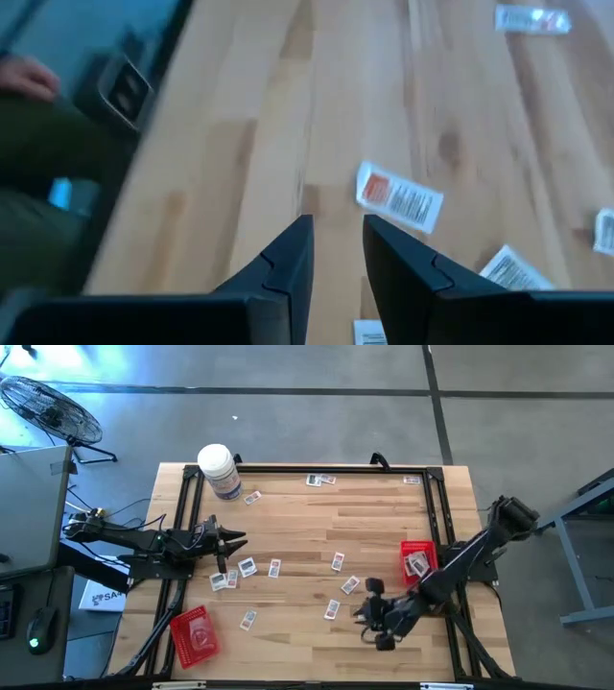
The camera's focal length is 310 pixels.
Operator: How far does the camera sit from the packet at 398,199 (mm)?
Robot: 232 mm
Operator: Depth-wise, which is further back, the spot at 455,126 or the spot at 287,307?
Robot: the spot at 455,126
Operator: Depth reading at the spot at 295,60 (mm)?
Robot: 291 mm
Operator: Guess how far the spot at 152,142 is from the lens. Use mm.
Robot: 259 mm
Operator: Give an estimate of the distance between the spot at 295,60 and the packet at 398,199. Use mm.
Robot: 161 mm
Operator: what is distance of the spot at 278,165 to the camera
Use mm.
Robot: 247 mm
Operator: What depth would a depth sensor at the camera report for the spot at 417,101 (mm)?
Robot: 265 mm
